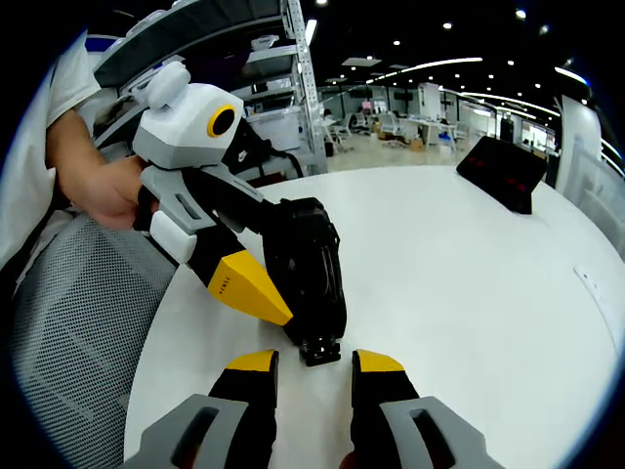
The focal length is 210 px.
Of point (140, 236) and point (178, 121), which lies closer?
point (178, 121)

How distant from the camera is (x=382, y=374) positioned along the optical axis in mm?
74

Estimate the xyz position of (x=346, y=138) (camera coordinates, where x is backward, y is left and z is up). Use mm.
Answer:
(-4320, -723, 2569)

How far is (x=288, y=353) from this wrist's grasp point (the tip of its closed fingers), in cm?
3.3

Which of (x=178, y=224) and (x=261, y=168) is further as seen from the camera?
(x=261, y=168)

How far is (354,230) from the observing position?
257 millimetres

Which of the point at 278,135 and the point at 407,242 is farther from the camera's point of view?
the point at 278,135

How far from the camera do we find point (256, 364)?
0.086m

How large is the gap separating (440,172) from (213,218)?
49.0 cm

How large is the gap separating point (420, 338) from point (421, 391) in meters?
0.042

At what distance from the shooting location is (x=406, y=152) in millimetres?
3318

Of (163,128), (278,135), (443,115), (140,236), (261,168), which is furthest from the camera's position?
(443,115)

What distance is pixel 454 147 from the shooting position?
3.246 metres

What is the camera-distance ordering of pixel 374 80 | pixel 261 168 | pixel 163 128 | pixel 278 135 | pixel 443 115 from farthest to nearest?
pixel 374 80 > pixel 443 115 > pixel 278 135 > pixel 261 168 > pixel 163 128

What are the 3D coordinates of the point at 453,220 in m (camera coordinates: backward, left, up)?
(-0.243, -0.195, 0.039)

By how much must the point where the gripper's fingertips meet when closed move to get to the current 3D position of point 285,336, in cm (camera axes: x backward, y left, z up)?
(-2.8, 2.8, -0.9)

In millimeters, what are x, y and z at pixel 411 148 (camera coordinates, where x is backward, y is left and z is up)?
(-3485, -1935, 2011)

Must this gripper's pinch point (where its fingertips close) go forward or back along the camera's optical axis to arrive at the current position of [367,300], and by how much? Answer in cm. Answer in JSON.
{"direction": "forward", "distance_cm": 4.4}

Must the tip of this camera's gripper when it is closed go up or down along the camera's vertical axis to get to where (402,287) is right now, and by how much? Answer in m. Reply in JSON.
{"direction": "up", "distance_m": 0.026}

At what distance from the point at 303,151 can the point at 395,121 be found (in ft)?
13.739

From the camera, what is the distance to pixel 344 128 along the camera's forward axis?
4.243 meters

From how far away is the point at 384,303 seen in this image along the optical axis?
164mm

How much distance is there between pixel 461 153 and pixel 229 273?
4628mm

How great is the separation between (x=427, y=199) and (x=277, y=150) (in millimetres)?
920

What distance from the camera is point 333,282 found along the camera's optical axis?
12.3 centimetres

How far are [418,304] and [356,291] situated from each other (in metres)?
0.056

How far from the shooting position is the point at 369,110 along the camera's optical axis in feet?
14.462
